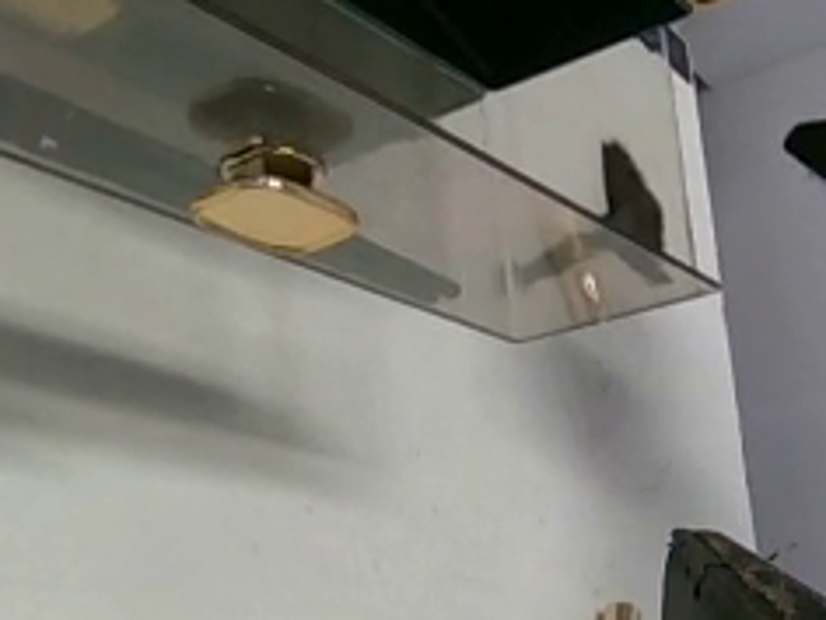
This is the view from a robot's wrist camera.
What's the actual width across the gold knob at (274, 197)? Looks like 2.4 cm.
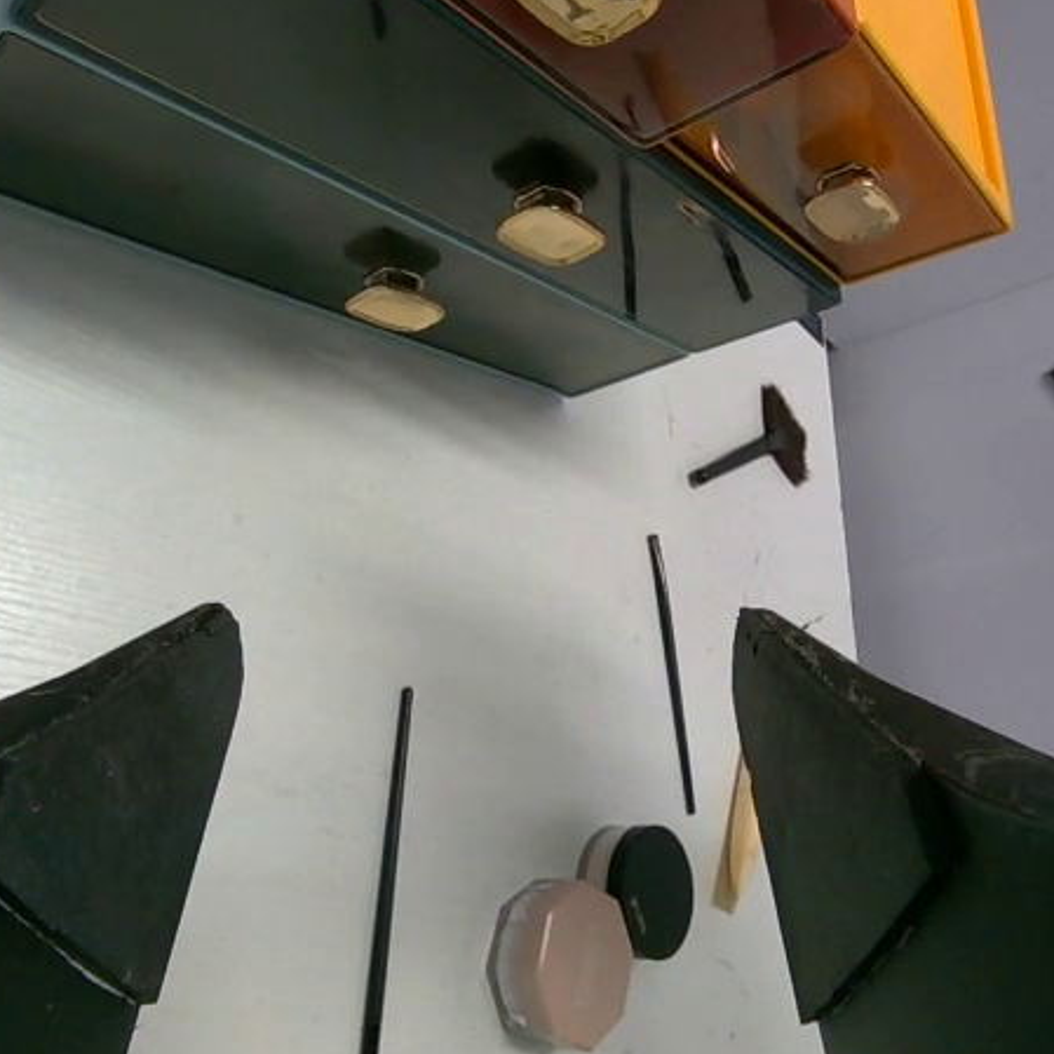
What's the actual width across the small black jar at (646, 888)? Looks like 6.6 cm.
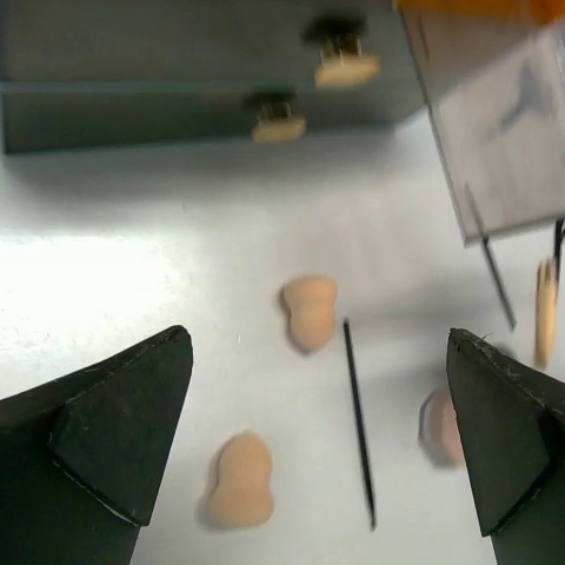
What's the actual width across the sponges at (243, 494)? Looks like 3.4 cm.
